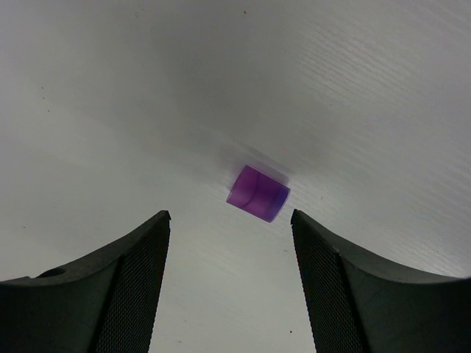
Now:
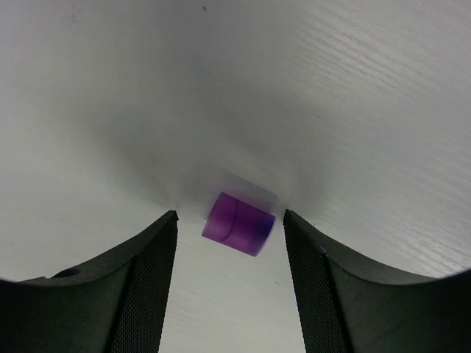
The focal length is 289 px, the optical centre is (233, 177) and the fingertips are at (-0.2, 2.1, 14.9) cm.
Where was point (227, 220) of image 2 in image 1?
[249, 189]
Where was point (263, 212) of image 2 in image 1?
[279, 184]
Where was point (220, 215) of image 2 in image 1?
[243, 185]
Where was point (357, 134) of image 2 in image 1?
[362, 122]
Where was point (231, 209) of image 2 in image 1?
[253, 180]
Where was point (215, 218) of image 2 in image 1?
[238, 187]
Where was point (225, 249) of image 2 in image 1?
[245, 214]
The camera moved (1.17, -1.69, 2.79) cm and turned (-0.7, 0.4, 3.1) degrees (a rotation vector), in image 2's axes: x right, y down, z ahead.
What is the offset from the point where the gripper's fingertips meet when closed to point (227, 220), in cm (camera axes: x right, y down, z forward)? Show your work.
Same point in image 1: (249, 189)
Lens distortion: small
Without the rotation = (249, 189) rotated by (0.7, -0.4, -3.1) degrees = (248, 185)
Parallax in y = 185 - 220 = -35 px
Pixels from centre = 185 - 177 = 8 px
Depth = (focal length * move down - pixels from centre * move ahead) / parallax = (289 * (-1.69) - 8 * 2.79) / (-35) = (-488.41 - 22.32) / (-35) = -510.73 / (-35) = 14.6 cm
Right of the camera = (x - centre x) * depth / focal length = (227 - 233) * 14.6 / 289 = -0.3 cm
Down from the camera = (y - centre y) * depth / focal length = (220 - 177) * 14.6 / 289 = 2.2 cm
From the fingertips = (right, down, depth) - fingertips = (-0.3, 2.2, 14.6) - (-0.2, 2.1, 14.9) = (-0.1, 0.1, -0.3) cm
Between the fingers? yes
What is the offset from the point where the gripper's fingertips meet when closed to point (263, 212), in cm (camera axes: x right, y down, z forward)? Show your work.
Same point in image 1: (279, 184)
Lens distortion: small
Without the rotation = (279, 184) rotated by (0.7, -0.4, -3.1) degrees = (277, 178)
Parallax in y = 178 - 212 = -34 px
Pixels from centre = 178 - 177 = 1 px
Depth = (focal length * move down - pixels from centre * move ahead) / parallax = (289 * (-1.69) - 1 * 2.79) / (-34) = (-488.41 - 2.79) / (-34) = -491.2 / (-34) = 14.4 cm
Right of the camera = (x - centre x) * depth / focal length = (263 - 233) * 14.4 / 289 = 1.5 cm
Down from the camera = (y - centre y) * depth / focal length = (212 - 177) * 14.4 / 289 = 1.7 cm
From the fingertips = (right, down, depth) - fingertips = (1.5, 1.7, 14.4) - (-0.2, 2.1, 14.9) = (1.7, -0.4, -0.5) cm
Between the fingers? yes
